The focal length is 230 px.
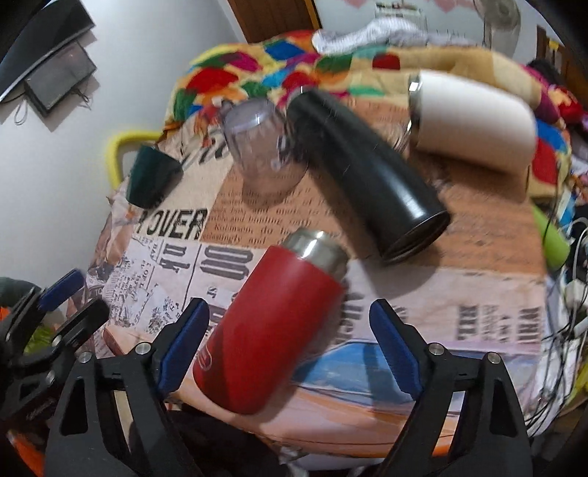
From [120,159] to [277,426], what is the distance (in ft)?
4.79

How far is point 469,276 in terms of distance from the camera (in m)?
0.14

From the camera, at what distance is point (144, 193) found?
0.28 metres

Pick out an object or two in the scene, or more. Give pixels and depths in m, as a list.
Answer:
- red flask [272, 330]: 0.116 m

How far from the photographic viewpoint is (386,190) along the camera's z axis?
0.419 ft

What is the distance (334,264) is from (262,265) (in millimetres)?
43

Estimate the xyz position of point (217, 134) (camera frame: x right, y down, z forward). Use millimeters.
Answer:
(-147, -230, 426)

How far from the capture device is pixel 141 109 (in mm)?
1064

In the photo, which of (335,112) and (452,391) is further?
(335,112)

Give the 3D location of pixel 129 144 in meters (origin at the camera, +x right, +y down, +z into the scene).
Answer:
(-0.963, -0.606, 1.044)

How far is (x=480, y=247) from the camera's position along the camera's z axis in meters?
0.14

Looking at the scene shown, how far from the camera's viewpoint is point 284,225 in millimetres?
210

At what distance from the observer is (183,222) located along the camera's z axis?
0.27m

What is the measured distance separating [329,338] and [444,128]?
19.9 cm

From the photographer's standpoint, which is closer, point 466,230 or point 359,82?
point 466,230

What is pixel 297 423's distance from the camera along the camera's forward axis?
5.19 inches

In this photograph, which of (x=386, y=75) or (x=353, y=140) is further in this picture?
(x=386, y=75)

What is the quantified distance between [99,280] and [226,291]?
15.98 inches
